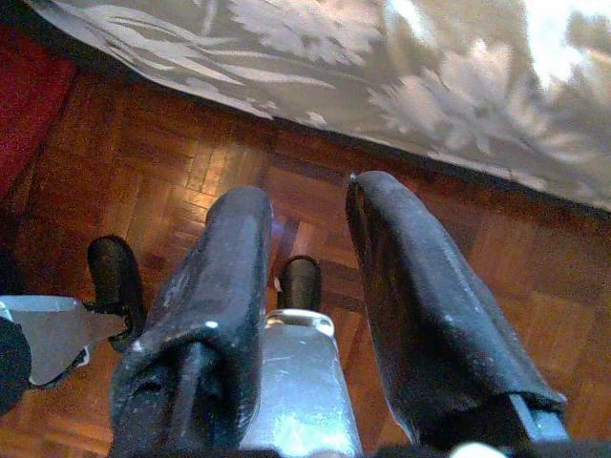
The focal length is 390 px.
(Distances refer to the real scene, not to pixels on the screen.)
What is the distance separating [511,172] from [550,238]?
1.055ft

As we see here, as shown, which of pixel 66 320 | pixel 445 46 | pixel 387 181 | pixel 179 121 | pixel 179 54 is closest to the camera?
pixel 387 181

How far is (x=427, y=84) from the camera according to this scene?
29.7cm

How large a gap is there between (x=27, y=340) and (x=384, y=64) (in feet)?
1.282

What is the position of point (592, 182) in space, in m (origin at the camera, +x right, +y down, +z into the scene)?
(0.304, -0.044, 0.390)

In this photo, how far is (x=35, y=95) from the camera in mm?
580

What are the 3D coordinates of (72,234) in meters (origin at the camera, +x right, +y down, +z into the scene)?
(-0.405, 0.017, 0.672)

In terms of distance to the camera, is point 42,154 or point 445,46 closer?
point 445,46

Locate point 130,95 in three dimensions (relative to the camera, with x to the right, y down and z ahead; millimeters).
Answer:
(-293, -222, 652)

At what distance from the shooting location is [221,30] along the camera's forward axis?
0.974 feet

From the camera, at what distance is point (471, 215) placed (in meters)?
0.673

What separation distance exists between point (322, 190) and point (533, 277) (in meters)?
0.413

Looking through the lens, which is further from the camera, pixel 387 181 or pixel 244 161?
pixel 244 161

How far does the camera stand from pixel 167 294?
6.3cm

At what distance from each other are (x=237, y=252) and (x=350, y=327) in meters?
0.653

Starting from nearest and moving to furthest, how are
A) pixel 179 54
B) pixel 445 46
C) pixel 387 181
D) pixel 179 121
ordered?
pixel 387 181, pixel 445 46, pixel 179 54, pixel 179 121

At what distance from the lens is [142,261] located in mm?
672

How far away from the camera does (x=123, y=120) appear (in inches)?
25.82

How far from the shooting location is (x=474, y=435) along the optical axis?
0.065 meters

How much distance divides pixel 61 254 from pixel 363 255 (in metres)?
0.733

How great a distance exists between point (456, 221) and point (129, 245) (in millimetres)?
582

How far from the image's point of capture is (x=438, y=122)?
0.353 m

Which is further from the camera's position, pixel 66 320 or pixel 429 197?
pixel 429 197
